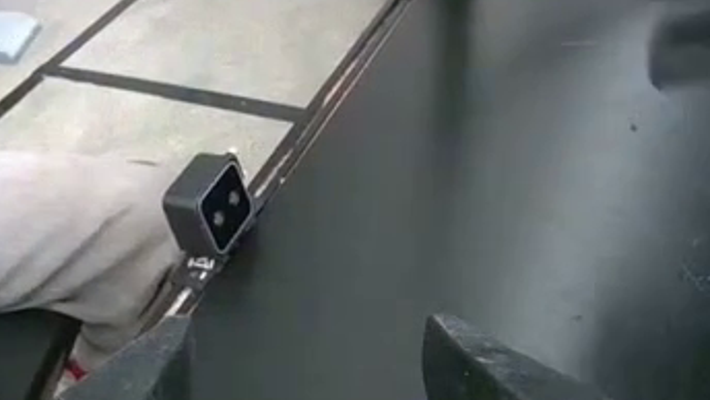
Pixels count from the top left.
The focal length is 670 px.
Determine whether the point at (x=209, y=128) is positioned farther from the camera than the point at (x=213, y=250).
yes
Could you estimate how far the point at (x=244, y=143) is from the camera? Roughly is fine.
184 cm
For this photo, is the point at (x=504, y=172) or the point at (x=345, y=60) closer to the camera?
the point at (x=504, y=172)
